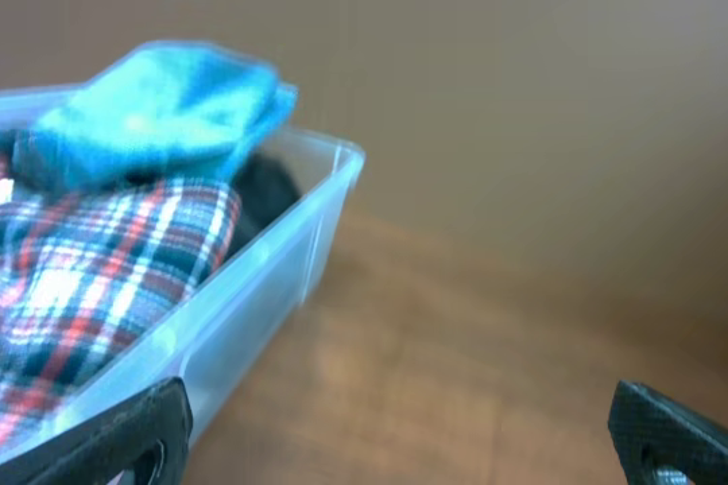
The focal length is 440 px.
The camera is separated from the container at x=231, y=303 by 20.8 cm.
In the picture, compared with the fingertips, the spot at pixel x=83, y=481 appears lower.
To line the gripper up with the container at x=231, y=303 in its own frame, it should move 8.7 cm left and 4.3 cm down.
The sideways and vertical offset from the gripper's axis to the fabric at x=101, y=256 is 15.7 cm left and 2.7 cm down.
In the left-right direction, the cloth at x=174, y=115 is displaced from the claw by 21.2 cm left.
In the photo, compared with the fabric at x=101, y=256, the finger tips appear lower.
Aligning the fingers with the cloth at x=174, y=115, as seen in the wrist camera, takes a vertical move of 1.3 cm up.
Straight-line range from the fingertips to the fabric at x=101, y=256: 20.1 cm.
